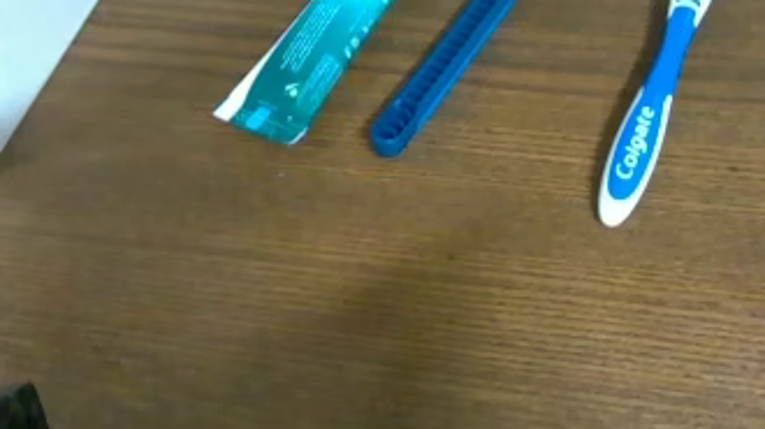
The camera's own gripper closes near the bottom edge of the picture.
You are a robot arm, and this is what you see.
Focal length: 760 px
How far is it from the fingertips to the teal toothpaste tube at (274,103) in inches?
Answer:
6.5
